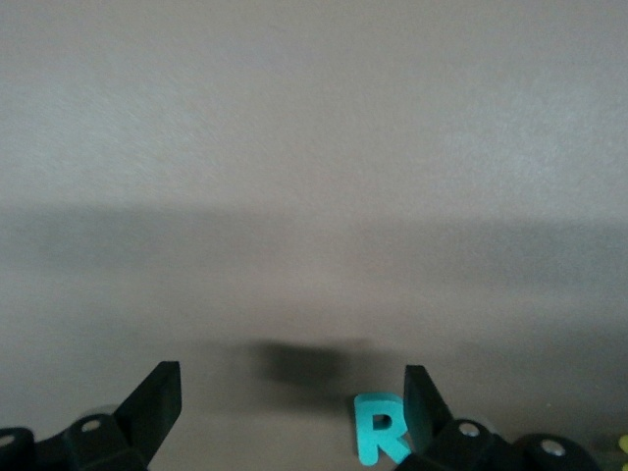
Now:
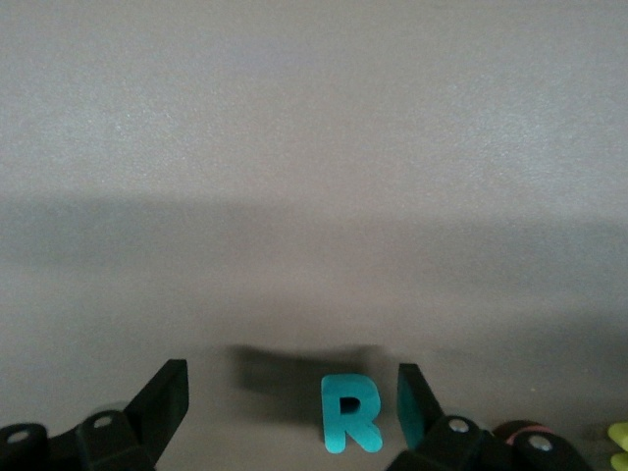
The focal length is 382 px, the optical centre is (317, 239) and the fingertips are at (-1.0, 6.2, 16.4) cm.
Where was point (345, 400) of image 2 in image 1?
[378, 417]
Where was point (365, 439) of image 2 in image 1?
[396, 452]
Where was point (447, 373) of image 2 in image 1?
[460, 375]
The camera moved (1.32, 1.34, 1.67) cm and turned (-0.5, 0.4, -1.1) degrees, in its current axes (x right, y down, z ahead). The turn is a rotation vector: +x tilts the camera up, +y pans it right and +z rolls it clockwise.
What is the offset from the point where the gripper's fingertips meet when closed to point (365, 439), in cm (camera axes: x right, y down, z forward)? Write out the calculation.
Match in image 1: (396, 452)
Lens distortion: small
Corrected for the turn = (396, 452) rotated by (0.5, -0.4, 1.1) degrees = (389, 449)
Disparity in x = 389 − 365 = 24 px
Pixels from centre = 389 − 317 = 72 px
Depth = (focal length × move right − pixels from centre × move ahead) / disparity = (382 × 1.32 − 72 × 1.67) / 24 = (504.24 − 120.24) / 24 = 384 / 24 = 16.0 cm
Right of the camera = (x − centre x) × depth / focal length = (365 − 317) × 16.0 / 382 = 2.0 cm
Down from the camera = (y − centre y) × depth / focal length = (439 − 239) × 16.0 / 382 = 8.4 cm
Offset = (right, down, depth) − fingertips = (2.0, 8.4, 16.0) − (-1.0, 6.2, 16.4) = (3.0, 2.2, -0.4) cm
Between the fingers? no
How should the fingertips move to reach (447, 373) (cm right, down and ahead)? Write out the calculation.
Match in image 1: (460, 375)
Lens distortion: small
Corrected for the turn = (460, 375) rotated by (0.5, -0.4, 1.1) degrees = (454, 374)
Disparity in x = 454 − 447 = 7 px, too small to triangulate
Estimated depth ≈ 16.8 cm
Right of the camera = (x − centre x) × depth / focal length = (447 − 317) × 16.8 / 382 = 5.7 cm
Down from the camera = (y − centre y) × depth / focal length = (373 − 239) × 16.8 / 382 = 5.9 cm
Offset = (right, down, depth) − fingertips = (5.7, 5.9, 16.8) − (-1.0, 6.2, 16.4) = (6.7, -0.3, 0.4) cm
Between the fingers? no
